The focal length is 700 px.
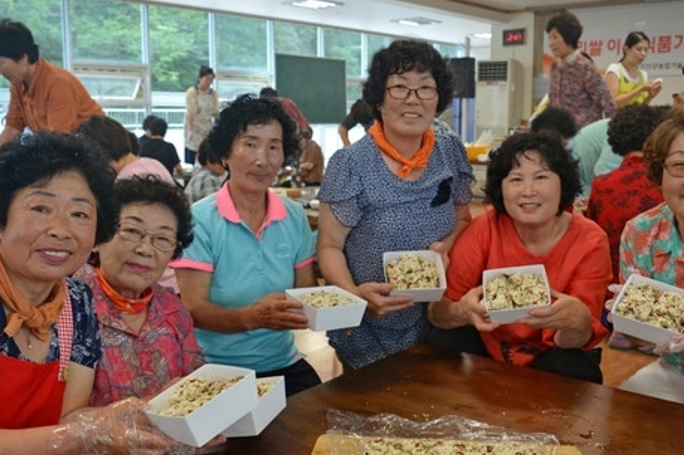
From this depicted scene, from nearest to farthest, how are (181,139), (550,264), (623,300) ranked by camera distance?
(623,300), (550,264), (181,139)

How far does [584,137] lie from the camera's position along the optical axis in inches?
172

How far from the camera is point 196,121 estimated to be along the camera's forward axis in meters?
9.81

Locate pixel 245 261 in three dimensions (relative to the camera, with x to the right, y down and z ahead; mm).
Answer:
(-298, 107, 2193)

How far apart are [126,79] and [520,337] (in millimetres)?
9577

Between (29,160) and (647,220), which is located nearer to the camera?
(29,160)

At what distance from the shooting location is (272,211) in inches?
89.6

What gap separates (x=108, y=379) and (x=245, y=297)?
638 mm

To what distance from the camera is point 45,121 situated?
417cm

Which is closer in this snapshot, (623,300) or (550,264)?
(623,300)

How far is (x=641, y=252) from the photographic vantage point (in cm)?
203

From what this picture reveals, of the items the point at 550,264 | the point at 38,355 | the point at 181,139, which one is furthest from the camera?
the point at 181,139

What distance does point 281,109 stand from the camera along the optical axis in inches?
90.9

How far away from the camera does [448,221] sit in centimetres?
236

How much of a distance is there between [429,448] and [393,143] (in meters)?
1.22

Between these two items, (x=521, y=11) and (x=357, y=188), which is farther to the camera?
(x=521, y=11)

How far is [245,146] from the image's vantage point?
2.20 meters

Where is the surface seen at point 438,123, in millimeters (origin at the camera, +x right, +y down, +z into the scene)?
(363, -393, 2650)

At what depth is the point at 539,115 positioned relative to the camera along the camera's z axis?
4627mm

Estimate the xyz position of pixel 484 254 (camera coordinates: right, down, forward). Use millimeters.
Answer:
(438, 83, 2146)

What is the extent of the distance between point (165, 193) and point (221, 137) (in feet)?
1.58

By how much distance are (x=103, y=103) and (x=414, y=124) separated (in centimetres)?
904

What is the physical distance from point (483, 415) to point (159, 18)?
10.3 metres
